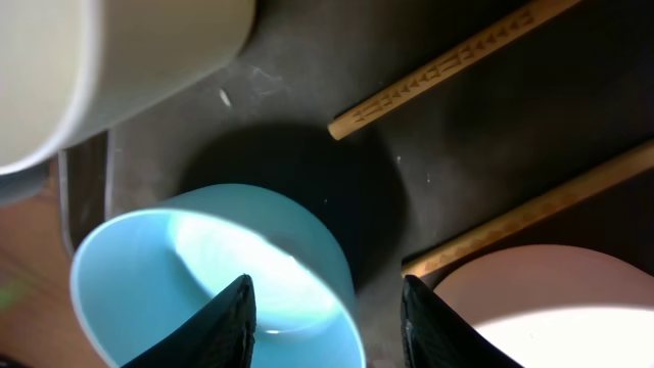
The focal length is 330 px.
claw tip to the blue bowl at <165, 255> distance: 10.7 cm
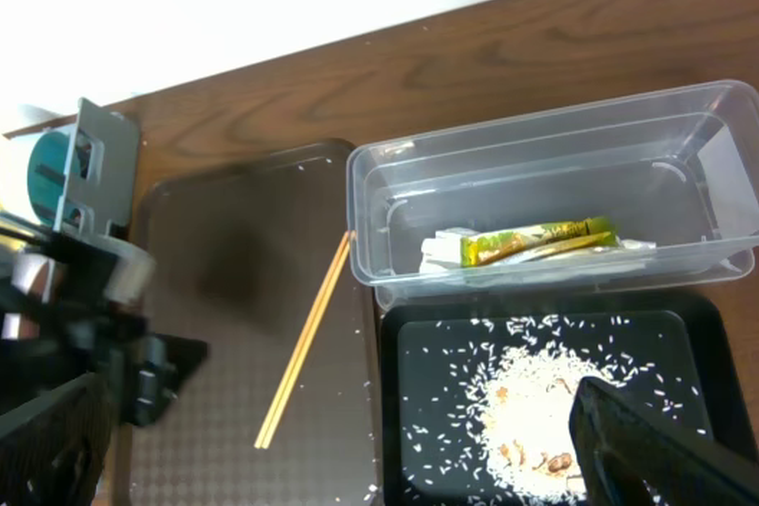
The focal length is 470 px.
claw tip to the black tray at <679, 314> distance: 41.8 cm
